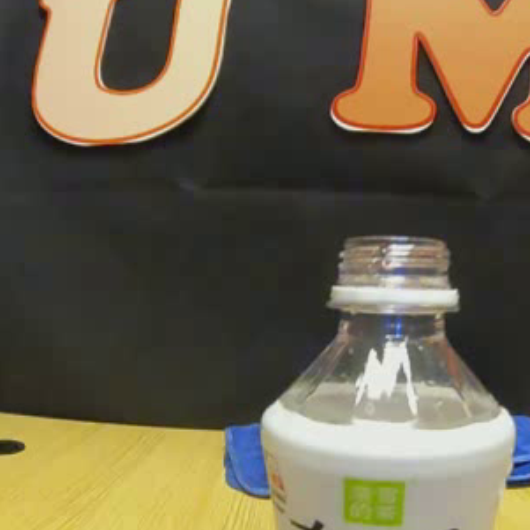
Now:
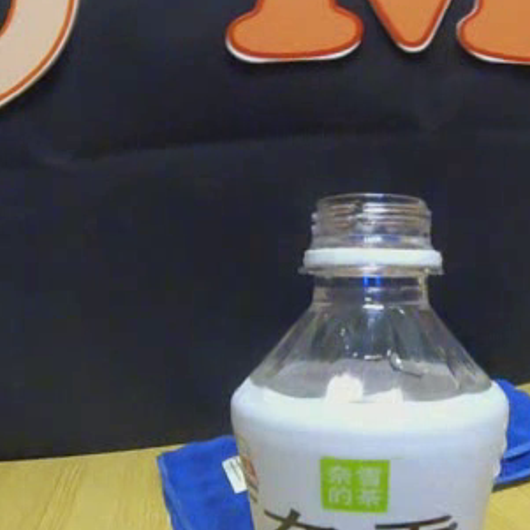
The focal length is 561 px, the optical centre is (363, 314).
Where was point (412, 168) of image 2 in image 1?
[468, 228]
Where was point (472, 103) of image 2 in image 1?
[522, 178]
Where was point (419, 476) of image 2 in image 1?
moved
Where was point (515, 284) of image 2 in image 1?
out of view
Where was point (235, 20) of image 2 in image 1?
[338, 94]
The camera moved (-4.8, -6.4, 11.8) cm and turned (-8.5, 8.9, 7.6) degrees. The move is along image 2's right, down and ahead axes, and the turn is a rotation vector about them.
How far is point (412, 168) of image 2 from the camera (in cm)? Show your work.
Match in image 1: (468, 228)
Lens distortion: too large to triangulate
Estimated depth: about 55.4 cm
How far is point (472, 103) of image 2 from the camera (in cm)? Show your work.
Match in image 1: (522, 178)
Lens distortion: too large to triangulate
Estimated depth: about 55.4 cm
